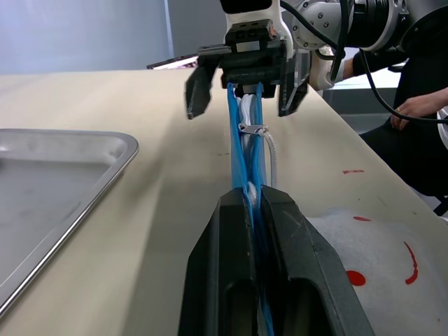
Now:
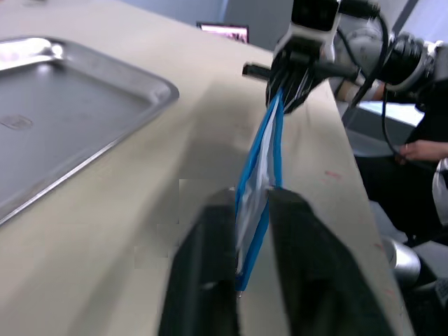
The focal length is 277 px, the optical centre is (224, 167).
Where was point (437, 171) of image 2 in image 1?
[439, 121]
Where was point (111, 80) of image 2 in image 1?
[57, 156]
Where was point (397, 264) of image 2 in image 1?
out of view
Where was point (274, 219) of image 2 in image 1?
on the gripper
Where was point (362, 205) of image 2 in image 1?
[406, 196]
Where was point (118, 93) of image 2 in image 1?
[67, 168]
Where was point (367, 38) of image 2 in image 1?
[326, 3]
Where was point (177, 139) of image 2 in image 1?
[148, 199]
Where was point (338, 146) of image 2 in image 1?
[341, 135]
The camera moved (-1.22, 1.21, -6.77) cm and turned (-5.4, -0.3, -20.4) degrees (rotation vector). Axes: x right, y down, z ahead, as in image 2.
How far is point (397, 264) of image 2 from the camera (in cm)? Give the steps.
Match in image 1: out of view, so can't triangulate
Depth ≈ 37.3 cm
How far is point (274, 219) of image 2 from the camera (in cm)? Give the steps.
Match in image 1: it moves with the camera, so can't triangulate
Depth ≈ 7.9 cm
